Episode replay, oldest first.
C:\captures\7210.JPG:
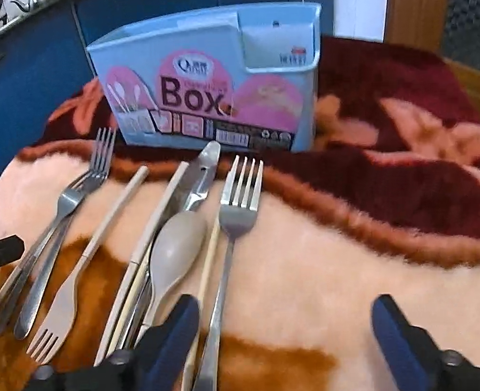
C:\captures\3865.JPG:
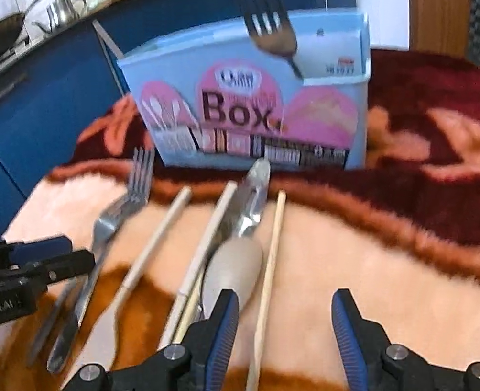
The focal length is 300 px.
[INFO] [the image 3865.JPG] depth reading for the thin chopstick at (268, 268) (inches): 6
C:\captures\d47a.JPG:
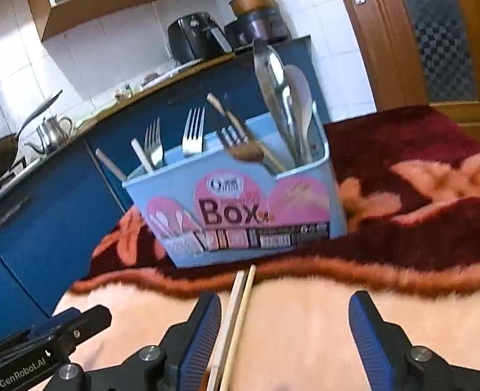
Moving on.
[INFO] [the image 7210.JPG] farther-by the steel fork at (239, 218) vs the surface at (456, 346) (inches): 3
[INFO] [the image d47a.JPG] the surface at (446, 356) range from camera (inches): 4
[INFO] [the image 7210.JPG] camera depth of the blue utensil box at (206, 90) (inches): 8
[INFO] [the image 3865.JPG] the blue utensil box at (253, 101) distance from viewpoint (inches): 7
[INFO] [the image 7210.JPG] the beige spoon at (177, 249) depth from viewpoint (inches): 7
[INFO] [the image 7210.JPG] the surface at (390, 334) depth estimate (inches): 3
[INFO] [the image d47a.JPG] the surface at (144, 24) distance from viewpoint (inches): 51
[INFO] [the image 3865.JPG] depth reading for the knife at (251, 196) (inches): 8
